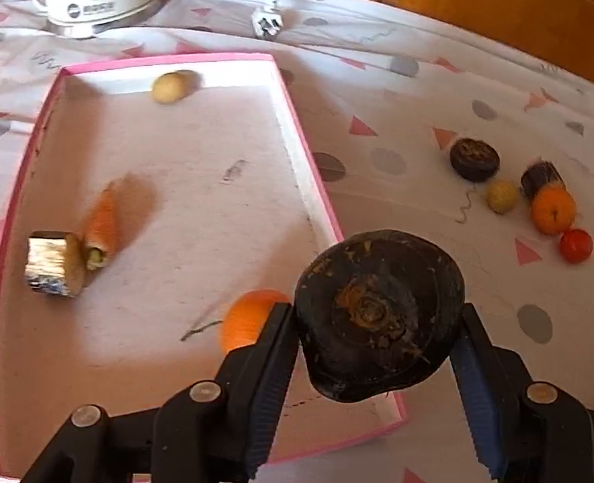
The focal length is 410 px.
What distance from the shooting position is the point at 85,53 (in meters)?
0.346

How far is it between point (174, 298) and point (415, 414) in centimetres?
13.9

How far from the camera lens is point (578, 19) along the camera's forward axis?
0.418m

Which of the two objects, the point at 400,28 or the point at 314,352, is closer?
the point at 314,352

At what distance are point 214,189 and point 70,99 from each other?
0.540 feet

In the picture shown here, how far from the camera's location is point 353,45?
42.6 cm

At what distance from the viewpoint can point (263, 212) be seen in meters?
0.257

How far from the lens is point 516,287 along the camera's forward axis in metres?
0.257

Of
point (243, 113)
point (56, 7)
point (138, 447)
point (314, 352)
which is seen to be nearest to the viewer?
point (138, 447)

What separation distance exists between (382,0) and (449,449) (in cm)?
51.6

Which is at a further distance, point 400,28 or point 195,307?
point 400,28

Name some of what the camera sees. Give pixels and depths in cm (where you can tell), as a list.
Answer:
- pink-rimmed tray (308, 146)
- small yellowish fruit (168, 88): 29.8 cm

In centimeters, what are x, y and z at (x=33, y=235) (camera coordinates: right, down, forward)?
(-14.1, 0.0, 18.7)

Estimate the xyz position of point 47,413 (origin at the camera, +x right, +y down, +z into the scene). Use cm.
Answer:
(-12.6, 8.5, 16.3)

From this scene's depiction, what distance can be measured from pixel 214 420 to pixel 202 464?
14mm

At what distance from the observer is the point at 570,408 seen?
0.060m

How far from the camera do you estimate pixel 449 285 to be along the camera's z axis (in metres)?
0.096

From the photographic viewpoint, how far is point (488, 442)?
0.065 m
